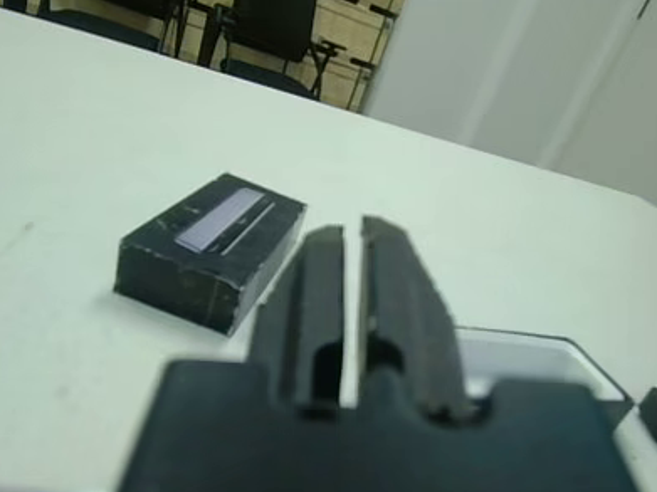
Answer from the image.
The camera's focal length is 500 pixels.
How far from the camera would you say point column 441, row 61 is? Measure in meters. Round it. About 1.78 meters
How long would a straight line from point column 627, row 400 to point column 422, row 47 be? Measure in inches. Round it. About 69 inches
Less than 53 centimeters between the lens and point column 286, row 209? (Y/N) Y
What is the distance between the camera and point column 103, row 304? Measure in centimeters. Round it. About 16 centimeters
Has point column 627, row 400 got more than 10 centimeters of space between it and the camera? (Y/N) Y
